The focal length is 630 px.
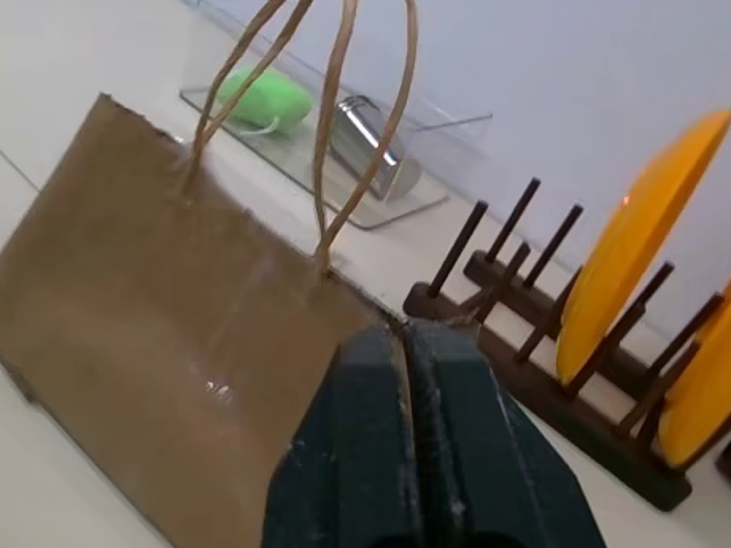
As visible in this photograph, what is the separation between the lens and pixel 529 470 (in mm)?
66

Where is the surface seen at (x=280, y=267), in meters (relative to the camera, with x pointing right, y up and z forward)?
(-0.029, 0.002, 0.208)

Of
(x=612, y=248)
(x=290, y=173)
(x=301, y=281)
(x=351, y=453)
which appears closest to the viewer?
(x=351, y=453)

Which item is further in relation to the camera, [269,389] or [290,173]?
[290,173]

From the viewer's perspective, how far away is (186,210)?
0.223 meters

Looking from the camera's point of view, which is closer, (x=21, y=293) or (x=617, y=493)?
(x=21, y=293)

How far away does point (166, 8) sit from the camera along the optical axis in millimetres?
733

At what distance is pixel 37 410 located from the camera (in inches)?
9.95

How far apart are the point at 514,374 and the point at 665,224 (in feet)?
0.424

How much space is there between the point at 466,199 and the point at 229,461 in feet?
1.523

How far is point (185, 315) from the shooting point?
22.4 centimetres

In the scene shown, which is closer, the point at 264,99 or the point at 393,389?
the point at 393,389

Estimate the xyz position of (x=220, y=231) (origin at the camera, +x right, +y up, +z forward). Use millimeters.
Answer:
(-52, 15, 218)

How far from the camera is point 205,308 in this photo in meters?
0.221

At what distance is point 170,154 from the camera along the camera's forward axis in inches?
8.91

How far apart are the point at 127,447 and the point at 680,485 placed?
31.8cm

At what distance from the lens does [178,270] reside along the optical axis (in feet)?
0.737

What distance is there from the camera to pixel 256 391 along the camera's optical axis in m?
0.212

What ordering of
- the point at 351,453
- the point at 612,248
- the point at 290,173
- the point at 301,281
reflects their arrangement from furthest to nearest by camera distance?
the point at 290,173 → the point at 612,248 → the point at 301,281 → the point at 351,453

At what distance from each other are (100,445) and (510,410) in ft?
0.669

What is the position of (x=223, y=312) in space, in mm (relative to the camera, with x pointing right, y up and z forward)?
(-51, -14, 218)
